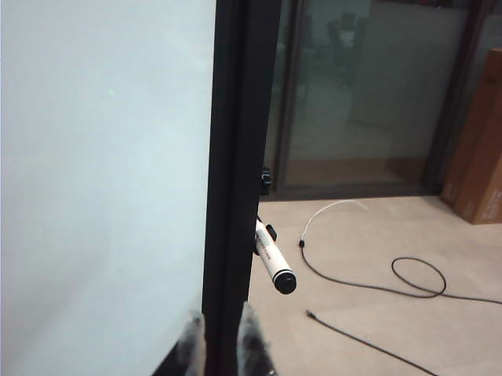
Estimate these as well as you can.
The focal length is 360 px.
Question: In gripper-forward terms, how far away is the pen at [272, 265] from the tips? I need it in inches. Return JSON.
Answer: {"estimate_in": 4.8}

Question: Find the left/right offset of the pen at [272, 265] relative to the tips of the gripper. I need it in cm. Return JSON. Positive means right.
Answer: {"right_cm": 1.8}

